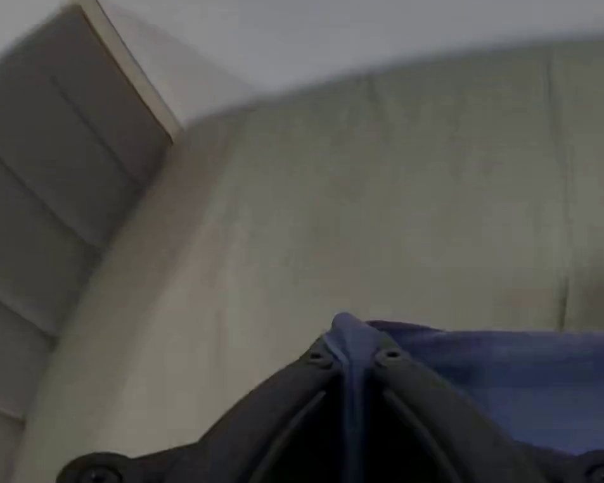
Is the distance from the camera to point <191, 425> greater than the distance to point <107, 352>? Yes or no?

No

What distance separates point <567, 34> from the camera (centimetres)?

37.4 centimeters

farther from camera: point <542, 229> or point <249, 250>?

Point <249, 250>

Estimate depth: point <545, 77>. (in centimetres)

34.4 centimeters

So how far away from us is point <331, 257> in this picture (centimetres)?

33.4 centimeters

